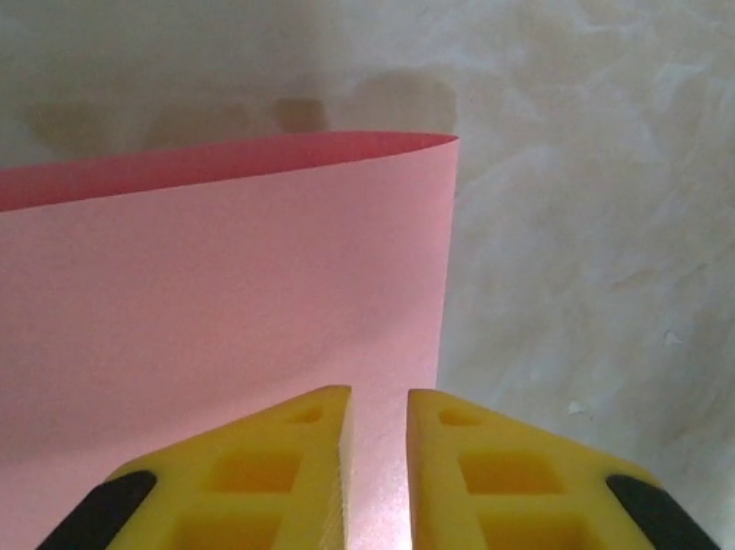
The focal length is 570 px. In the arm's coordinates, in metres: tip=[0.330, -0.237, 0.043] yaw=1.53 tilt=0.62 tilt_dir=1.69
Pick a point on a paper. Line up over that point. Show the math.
Paper: pixel (214, 292)
Where the gripper would land: (329, 364)
Error right in the image ≈ -0.021 m
Error up in the image ≈ 0.023 m
Image right, in the arm's axes = (cos(yaw), sin(yaw)) = (cos(1.53), sin(1.53)) = (0.041, 0.999)
Image up, in the arm's axes = (-sin(yaw), cos(yaw)) = (-0.999, 0.041)
Move = error right × image right + error up × image up = -0.021 × (0.041, 0.999) + 0.023 × (-0.999, 0.041) = (-0.024, -0.020) m
Target = tip + move = (0.330, -0.237) + (-0.024, -0.020) = (0.306, -0.257) m
Length of the move = √((-0.024)² + (-0.020)²) = 0.031 m
Lined up already (within 0.02 m)? 0.031 ≥ 0.02, so no
